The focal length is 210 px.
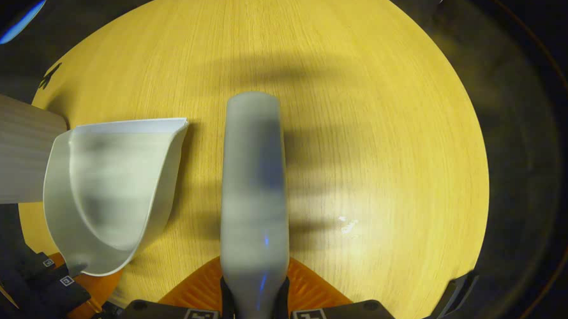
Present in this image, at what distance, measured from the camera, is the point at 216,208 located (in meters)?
0.169

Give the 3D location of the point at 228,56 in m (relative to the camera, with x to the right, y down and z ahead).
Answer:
(-0.055, -0.131, 0.193)

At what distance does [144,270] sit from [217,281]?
154 millimetres

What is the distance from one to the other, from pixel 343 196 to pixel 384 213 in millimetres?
46

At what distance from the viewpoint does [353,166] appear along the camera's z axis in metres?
0.173

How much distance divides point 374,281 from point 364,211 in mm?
88

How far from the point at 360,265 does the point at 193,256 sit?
162 millimetres

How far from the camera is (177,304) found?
61 millimetres

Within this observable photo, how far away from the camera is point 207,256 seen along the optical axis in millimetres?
162

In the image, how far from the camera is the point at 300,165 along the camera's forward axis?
17.5 centimetres

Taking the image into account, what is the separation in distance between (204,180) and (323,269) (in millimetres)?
145

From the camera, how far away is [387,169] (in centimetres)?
17.2

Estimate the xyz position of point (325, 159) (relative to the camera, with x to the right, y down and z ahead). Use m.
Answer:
(0.036, -0.001, 0.175)

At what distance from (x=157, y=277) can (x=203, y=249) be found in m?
0.081

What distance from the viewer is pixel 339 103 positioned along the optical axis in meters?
0.182

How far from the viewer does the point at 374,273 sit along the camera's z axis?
15.7 centimetres

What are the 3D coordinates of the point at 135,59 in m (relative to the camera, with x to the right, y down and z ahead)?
(-0.202, -0.174, 0.203)

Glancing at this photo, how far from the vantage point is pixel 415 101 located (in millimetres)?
181
